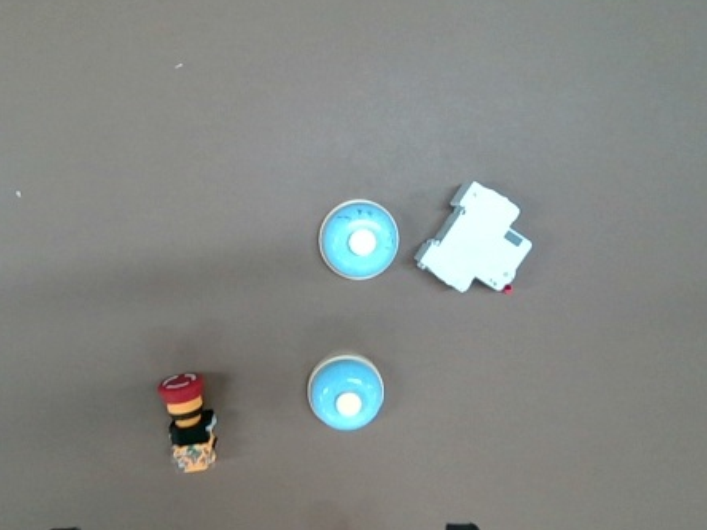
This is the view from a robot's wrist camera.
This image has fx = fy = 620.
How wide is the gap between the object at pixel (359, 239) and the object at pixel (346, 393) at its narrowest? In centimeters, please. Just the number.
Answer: 6.5
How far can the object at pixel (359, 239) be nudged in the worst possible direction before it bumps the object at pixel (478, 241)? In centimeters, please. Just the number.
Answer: 1.5
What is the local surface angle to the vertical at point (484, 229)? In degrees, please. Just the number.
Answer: 89
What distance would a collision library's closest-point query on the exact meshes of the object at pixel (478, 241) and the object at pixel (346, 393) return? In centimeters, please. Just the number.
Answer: 8.6
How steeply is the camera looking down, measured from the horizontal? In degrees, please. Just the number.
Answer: 83
